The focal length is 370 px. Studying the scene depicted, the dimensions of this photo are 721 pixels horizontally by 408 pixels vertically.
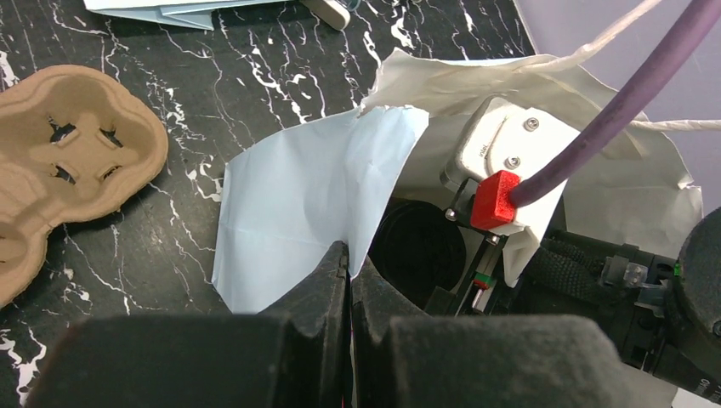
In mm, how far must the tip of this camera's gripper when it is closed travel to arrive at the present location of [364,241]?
35

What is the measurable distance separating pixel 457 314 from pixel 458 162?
0.077 m

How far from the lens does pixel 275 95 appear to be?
1.270 feet

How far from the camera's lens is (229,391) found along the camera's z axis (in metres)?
0.029

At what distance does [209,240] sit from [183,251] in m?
0.024

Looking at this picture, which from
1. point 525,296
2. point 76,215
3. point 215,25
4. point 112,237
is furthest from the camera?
point 215,25

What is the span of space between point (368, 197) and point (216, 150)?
280 mm

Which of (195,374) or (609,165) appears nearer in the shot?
(195,374)

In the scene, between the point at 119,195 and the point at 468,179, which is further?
the point at 119,195

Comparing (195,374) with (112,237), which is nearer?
(195,374)

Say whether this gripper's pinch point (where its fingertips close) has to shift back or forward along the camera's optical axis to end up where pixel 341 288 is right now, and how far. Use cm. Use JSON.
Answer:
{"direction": "back", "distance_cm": 5.3}

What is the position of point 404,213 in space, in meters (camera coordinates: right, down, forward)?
(0.039, 0.005, 0.287)

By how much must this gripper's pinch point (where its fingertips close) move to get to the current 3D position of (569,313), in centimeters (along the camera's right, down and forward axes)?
(10.8, 3.4, 3.0)

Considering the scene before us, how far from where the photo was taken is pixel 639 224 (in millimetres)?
220

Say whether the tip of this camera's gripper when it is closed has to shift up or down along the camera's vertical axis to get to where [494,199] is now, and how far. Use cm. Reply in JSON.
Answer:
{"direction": "up", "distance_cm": 2.1}

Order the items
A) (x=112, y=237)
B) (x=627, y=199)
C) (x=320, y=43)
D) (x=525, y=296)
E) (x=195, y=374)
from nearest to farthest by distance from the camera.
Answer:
(x=195, y=374)
(x=525, y=296)
(x=627, y=199)
(x=112, y=237)
(x=320, y=43)

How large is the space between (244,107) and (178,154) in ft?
0.263

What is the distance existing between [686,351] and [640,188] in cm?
11.6

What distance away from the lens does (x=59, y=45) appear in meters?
0.310

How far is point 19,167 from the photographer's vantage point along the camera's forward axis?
0.824 ft

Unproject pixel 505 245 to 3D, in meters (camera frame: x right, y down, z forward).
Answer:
(0.071, 0.018, 0.171)

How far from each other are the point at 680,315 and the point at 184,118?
1.222 ft

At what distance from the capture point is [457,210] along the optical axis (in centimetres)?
15.3

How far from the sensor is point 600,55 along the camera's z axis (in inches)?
21.58

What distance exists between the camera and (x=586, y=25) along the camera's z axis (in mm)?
547

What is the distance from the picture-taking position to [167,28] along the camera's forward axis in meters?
0.349

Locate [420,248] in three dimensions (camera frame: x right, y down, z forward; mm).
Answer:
(52, 32, 290)
